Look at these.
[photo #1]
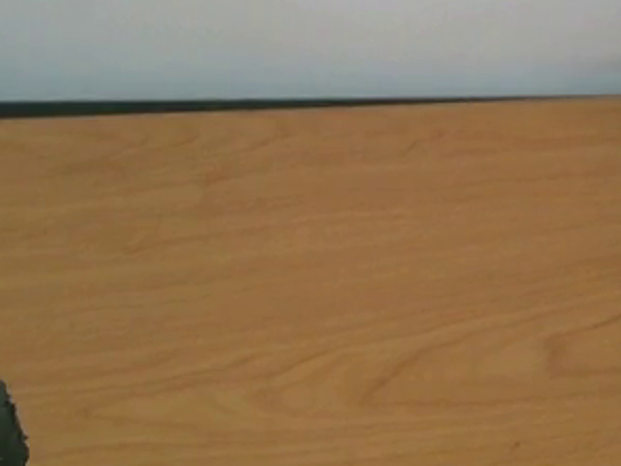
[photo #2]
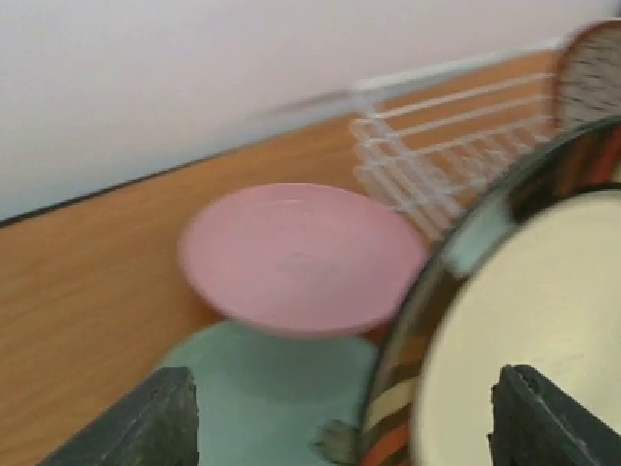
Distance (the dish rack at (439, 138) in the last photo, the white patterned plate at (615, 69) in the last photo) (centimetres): 21.6
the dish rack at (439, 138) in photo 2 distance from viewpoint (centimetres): 68.3
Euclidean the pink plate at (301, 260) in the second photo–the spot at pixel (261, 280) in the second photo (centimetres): 4.2
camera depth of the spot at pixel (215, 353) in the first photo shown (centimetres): 44.0
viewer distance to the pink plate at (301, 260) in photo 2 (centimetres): 52.4
